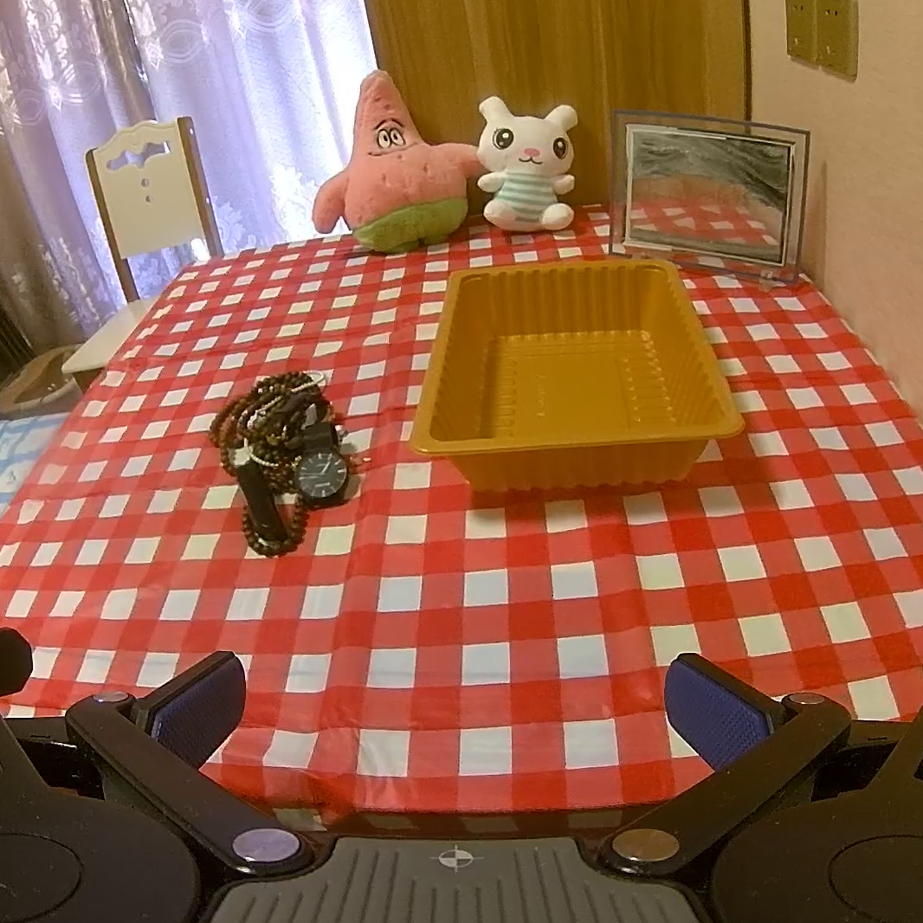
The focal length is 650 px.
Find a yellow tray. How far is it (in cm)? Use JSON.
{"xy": [564, 375], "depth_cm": 53.7}
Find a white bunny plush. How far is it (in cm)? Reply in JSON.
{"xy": [526, 152], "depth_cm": 69.8}
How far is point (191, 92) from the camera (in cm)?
136.0
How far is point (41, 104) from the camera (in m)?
1.33
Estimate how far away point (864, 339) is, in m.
0.53
